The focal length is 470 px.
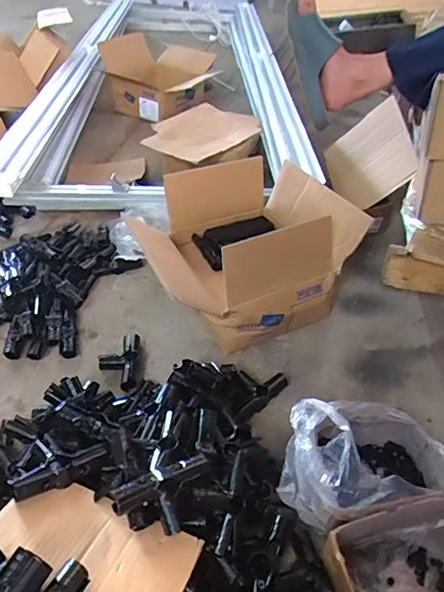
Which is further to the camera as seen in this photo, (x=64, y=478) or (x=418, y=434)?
(x=418, y=434)

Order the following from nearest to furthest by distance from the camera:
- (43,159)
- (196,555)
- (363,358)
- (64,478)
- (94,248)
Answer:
(196,555) < (64,478) < (363,358) < (94,248) < (43,159)

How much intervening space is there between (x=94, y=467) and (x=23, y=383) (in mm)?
360

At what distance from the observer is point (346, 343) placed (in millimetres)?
1122

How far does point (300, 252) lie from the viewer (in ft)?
3.172

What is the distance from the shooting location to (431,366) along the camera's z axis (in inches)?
39.76

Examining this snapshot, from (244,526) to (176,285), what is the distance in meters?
0.443

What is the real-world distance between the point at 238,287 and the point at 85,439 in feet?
1.310

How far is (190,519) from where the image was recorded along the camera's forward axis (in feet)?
2.046

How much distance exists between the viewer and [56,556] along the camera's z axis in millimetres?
578

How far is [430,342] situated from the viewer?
42.72 inches

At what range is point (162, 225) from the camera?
4.326 ft

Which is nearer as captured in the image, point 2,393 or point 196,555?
point 196,555

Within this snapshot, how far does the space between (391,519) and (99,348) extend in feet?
2.138

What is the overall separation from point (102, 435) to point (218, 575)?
0.268m

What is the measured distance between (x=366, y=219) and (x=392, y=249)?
10.4cm

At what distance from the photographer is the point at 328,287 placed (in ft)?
3.509

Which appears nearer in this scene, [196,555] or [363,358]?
[196,555]

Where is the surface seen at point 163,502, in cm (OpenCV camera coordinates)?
(-7.5, 26.5, 60.5)

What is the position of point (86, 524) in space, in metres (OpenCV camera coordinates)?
(-0.176, 0.298, 0.616)

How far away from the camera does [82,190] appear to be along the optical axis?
4.341 ft

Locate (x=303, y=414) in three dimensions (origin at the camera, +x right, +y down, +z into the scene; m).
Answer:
(0.134, 0.193, 0.773)

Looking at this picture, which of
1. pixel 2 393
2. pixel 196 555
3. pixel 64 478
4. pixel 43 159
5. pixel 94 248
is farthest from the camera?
pixel 43 159
